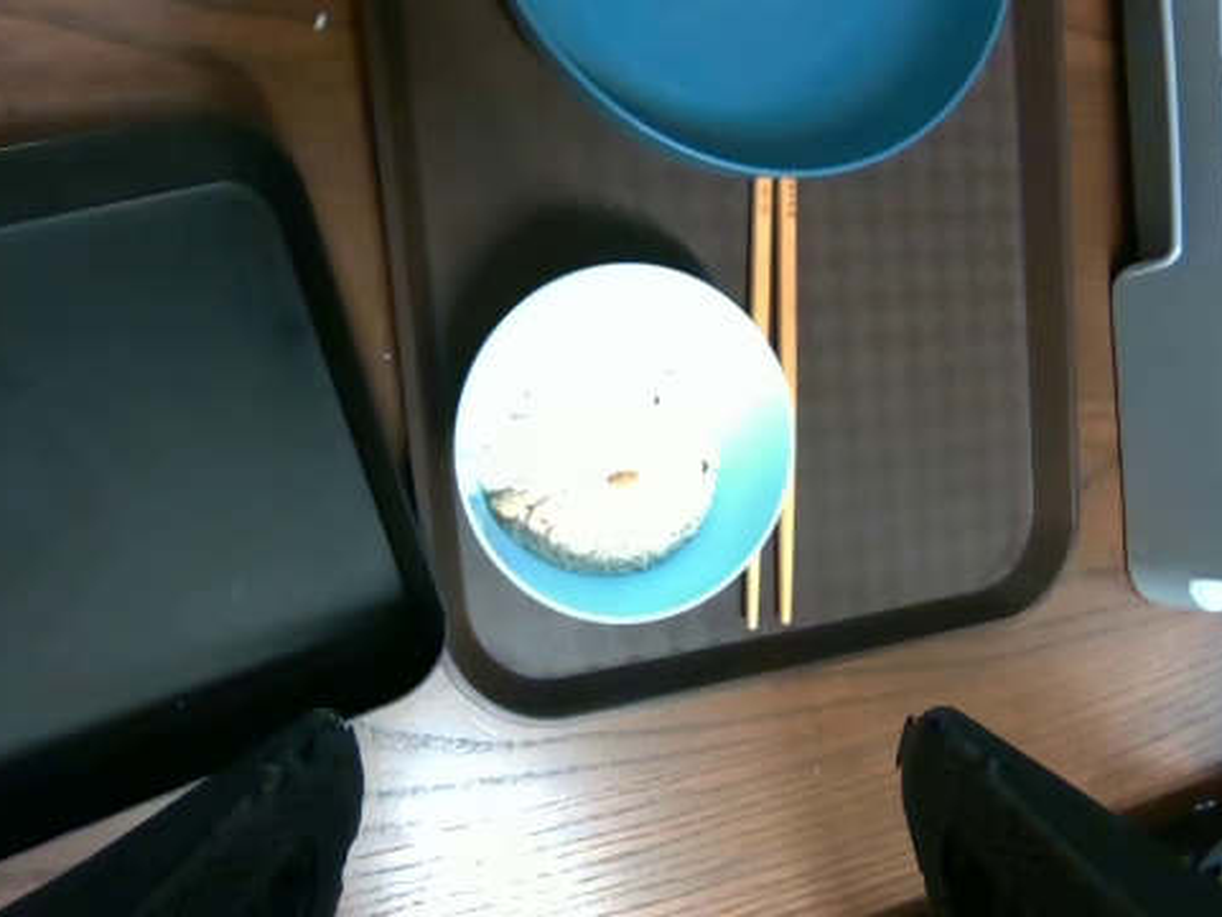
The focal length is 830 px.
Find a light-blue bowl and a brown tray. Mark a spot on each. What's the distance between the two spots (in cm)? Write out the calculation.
Light-blue bowl: at (622, 319), depth ≈ 29.3 cm
Brown tray: at (530, 192), depth ≈ 30.9 cm
Gap across the image ≈ 6.1 cm
Depth gap = 30.9 - 29.3 = 1.6 cm
Distance = √(gap across the image² + depth gap²) = √(6.1² + 1.6²) = 6.3 cm
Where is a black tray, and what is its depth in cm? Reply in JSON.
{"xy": [90, 398], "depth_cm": 26.6}
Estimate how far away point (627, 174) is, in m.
0.320
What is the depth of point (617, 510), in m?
0.310
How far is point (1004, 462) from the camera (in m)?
0.390
